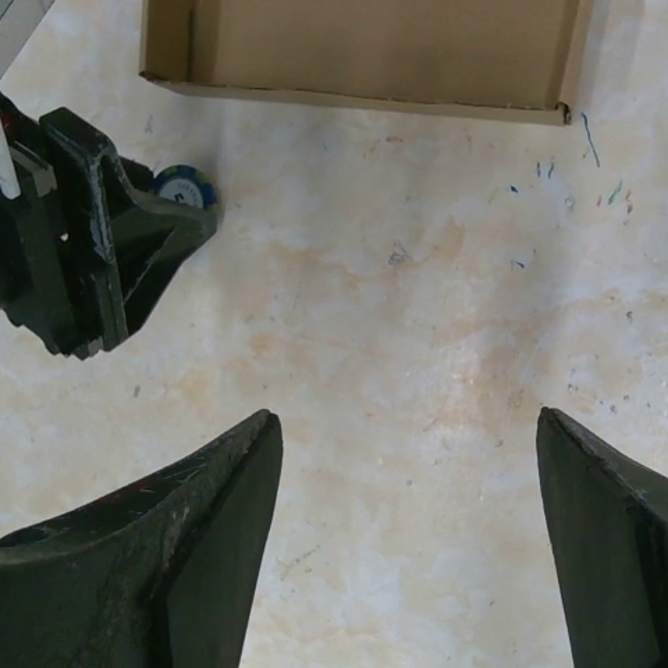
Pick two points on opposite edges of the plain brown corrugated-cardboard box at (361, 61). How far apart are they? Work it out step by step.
Real span ≈ 19.9 cm
Edge pixels: (142, 61), (581, 61)
Span in the image = 581 − 142 = 439 px
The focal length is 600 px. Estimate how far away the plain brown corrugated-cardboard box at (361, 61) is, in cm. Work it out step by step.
Distance = focal length × real span / span in the image = 600 × 19.9 / 439 = 27.2 cm
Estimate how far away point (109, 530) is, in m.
0.07
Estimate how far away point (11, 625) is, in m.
0.05
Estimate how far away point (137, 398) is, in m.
0.34
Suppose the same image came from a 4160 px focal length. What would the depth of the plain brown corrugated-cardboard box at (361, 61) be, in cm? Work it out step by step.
Distance = focal length × real span / span in the image = 4160 × 19.9 / 439 = 188.6 cm
